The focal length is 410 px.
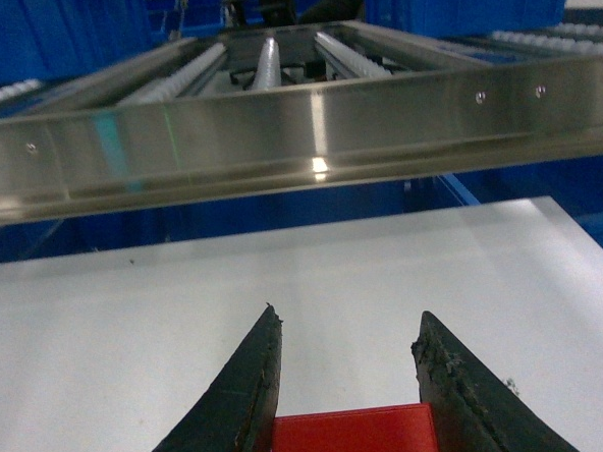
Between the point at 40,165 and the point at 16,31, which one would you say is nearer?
the point at 40,165

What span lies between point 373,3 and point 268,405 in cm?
114.1

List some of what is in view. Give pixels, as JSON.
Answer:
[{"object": "rails", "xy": [269, 63]}]

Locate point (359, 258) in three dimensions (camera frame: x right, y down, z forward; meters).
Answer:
(0.063, 0.035, 0.441)

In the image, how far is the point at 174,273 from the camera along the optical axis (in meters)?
0.45

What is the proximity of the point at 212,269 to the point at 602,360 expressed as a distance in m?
0.37

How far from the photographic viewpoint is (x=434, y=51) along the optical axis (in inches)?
21.06

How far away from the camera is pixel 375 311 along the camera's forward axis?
0.38 meters

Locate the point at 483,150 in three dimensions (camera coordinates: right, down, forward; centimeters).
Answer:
(18.7, -7.8, 41.5)

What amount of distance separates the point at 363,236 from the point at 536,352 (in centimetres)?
20.7

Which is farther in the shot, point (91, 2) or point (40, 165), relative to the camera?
point (91, 2)

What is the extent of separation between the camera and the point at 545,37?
2.618 ft

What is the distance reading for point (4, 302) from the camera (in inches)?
17.26

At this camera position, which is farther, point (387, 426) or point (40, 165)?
point (40, 165)

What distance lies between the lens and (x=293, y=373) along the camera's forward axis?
33.8 cm

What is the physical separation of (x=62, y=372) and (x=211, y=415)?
0.37 meters

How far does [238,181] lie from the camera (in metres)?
0.41

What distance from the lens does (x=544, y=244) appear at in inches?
17.16
